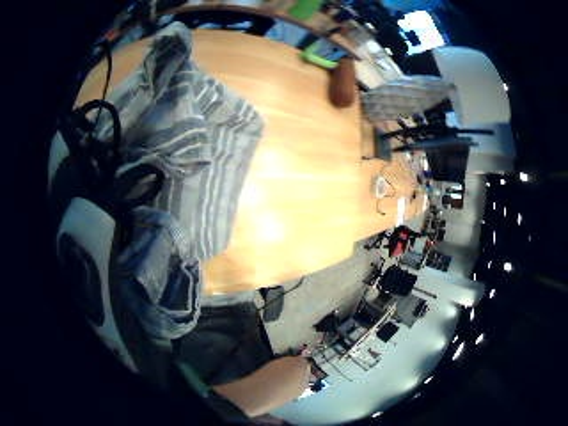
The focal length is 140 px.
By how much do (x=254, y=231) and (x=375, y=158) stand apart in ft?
2.111

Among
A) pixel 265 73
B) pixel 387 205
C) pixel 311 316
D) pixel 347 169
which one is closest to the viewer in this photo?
pixel 265 73

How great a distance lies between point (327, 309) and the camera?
5.663 ft

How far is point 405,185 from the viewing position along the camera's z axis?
2.705ft

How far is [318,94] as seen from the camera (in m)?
0.373

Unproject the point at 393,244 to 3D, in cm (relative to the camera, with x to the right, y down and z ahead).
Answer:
(150.1, 70.7, 155.2)

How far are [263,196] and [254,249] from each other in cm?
13.8

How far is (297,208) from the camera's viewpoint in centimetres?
37.0

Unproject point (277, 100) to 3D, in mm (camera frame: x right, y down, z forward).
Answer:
(-24, -250, 319)

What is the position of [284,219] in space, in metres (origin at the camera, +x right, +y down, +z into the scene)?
(-0.005, 0.066, 0.356)

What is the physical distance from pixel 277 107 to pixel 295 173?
182mm

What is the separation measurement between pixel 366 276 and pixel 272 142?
109.30 inches

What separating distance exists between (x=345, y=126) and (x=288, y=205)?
342 millimetres

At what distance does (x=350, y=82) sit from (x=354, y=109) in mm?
129

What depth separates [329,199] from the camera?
0.417 m

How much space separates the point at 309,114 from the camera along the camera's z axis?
0.365m

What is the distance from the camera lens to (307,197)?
1.252 ft

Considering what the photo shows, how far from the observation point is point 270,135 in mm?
323

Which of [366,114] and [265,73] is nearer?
[265,73]

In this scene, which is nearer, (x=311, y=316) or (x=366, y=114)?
(x=366, y=114)

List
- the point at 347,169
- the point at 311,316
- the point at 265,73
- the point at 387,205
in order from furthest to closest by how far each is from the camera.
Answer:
the point at 311,316 → the point at 387,205 → the point at 347,169 → the point at 265,73

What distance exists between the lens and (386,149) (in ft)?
2.050

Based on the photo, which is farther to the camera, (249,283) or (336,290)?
(336,290)
